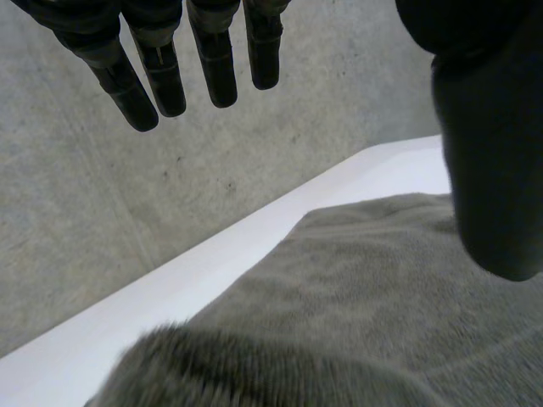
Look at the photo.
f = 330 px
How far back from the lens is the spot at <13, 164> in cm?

50.2

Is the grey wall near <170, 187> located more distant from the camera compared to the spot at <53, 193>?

Yes

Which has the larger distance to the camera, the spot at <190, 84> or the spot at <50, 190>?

spot at <190, 84>

